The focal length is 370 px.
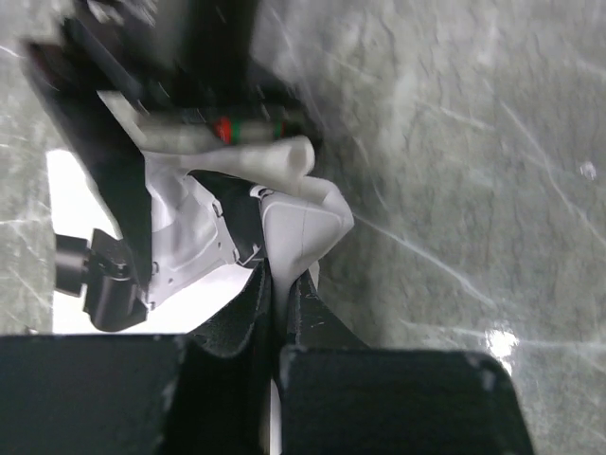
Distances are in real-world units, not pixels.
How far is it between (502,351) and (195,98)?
191mm

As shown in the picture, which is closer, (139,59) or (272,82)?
(139,59)

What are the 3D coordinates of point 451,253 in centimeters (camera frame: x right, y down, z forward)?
(8.1, 1.3, 20.1)

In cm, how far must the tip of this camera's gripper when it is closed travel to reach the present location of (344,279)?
7.5

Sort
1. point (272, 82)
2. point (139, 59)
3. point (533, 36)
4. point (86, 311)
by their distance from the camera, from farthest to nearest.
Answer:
point (86, 311), point (533, 36), point (272, 82), point (139, 59)

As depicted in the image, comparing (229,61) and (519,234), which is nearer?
(229,61)

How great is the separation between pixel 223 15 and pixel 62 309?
0.224m

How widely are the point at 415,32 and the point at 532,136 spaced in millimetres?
89

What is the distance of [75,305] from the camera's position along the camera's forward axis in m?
0.248

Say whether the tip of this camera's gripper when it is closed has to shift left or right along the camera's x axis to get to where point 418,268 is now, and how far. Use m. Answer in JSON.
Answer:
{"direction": "right", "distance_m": 0.070}

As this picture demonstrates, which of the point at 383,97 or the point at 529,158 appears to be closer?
the point at 529,158

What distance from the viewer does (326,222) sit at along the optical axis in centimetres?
13.4

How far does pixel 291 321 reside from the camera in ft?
0.296

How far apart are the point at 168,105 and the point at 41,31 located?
0.854ft

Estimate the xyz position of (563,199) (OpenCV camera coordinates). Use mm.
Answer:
(134, -15, 187)

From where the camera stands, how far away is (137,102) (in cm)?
13.2

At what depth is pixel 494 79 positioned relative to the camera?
0.656 ft

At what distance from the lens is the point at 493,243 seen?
19.5 centimetres

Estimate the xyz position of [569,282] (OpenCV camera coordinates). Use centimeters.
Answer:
(13.5, 2.6, 18.4)

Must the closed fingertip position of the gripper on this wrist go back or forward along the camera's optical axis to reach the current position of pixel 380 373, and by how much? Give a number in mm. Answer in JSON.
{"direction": "back", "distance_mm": 117}

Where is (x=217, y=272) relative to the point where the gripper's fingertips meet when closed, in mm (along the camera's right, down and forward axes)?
(-33, 2, 23)

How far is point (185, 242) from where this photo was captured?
0.170 meters

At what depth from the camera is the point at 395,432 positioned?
0.095 feet

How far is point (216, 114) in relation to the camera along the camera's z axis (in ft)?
0.496

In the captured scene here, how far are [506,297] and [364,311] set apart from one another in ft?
0.246

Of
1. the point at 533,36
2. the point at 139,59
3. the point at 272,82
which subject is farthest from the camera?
the point at 533,36

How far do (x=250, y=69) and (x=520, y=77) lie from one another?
14.4cm
